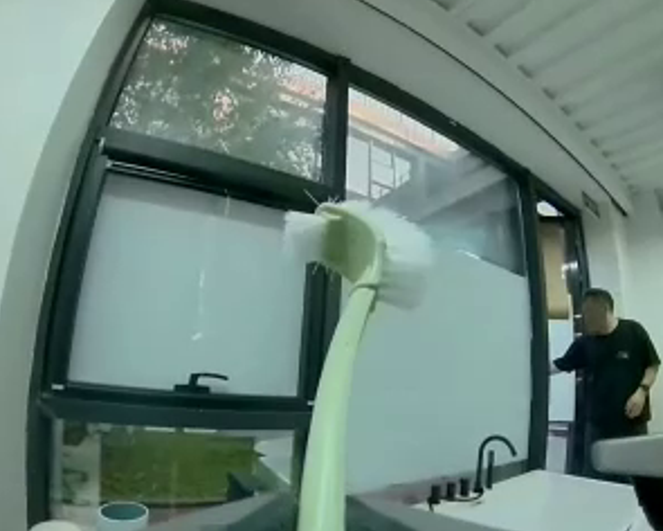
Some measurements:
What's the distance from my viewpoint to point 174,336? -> About 1.20 m from the camera.
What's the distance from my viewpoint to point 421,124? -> About 2.45 m from the camera.
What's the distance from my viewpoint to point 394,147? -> About 2.20 m from the camera.
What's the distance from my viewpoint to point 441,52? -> About 2.10 m from the camera.
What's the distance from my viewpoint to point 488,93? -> About 2.38 m from the camera.
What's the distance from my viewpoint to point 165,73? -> About 1.44 m from the camera.
